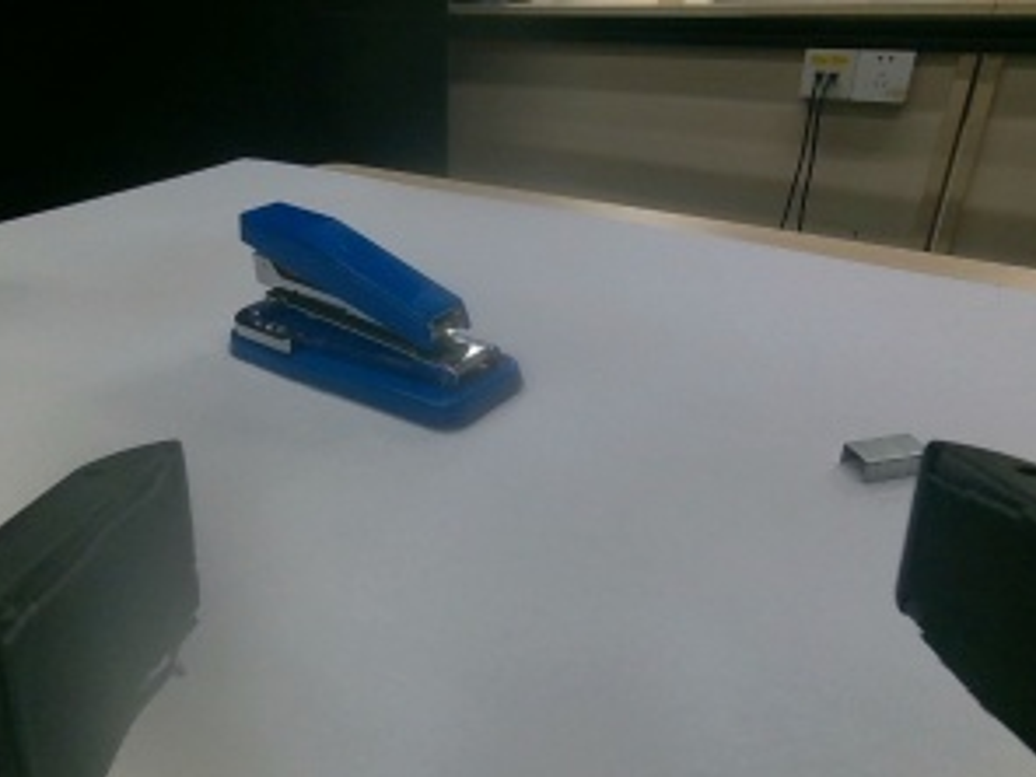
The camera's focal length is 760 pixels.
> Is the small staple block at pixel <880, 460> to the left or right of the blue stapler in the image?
right
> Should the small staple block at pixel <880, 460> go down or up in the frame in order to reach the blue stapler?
up
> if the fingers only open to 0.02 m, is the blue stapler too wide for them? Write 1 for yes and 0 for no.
1
